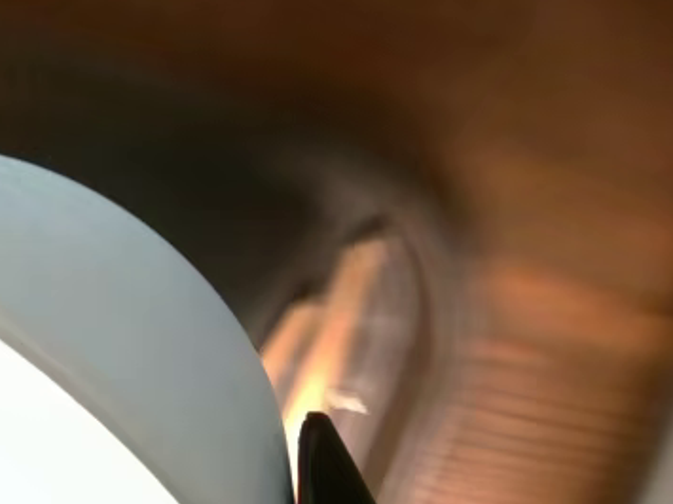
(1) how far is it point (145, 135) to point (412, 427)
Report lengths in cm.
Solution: ~9.7 cm
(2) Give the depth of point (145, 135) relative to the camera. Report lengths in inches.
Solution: ~5.2 in
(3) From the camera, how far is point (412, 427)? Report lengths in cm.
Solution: ~16.0 cm
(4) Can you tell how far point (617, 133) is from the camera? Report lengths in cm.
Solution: ~14.2 cm
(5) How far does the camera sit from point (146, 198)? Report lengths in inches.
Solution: ~5.3 in
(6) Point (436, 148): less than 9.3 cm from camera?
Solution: No
